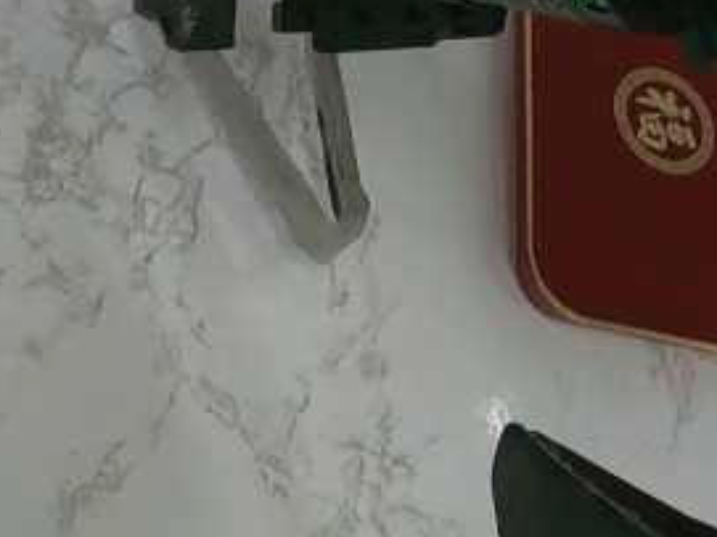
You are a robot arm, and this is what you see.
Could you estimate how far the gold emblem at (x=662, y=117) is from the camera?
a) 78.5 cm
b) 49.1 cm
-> b
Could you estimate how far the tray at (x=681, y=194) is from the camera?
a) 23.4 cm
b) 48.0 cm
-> b
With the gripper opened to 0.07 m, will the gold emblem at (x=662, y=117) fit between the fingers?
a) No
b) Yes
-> b
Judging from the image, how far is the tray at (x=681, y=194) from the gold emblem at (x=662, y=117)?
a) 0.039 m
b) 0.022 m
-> a
